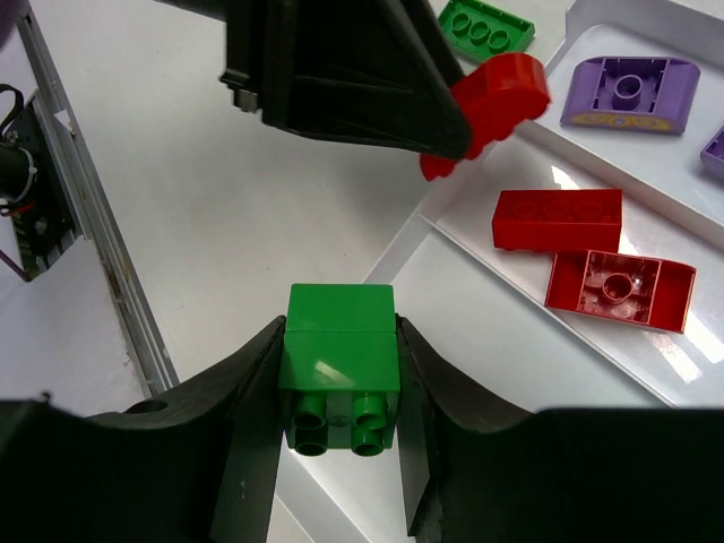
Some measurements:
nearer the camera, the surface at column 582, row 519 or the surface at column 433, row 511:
surface at column 582, row 519
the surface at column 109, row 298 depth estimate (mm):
448
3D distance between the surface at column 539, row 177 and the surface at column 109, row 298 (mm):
416
